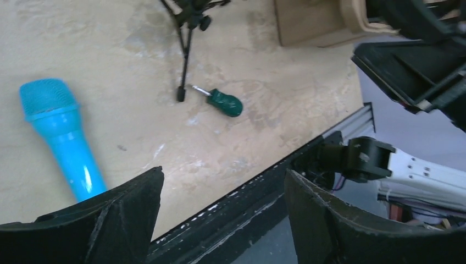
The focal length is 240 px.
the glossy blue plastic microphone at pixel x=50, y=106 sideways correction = 17 cm left
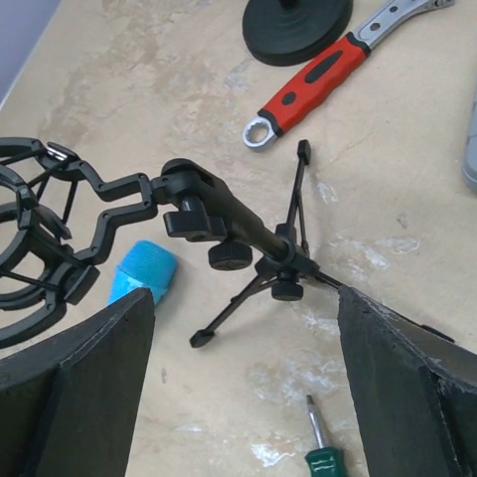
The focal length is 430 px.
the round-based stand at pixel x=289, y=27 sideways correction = 4 cm right
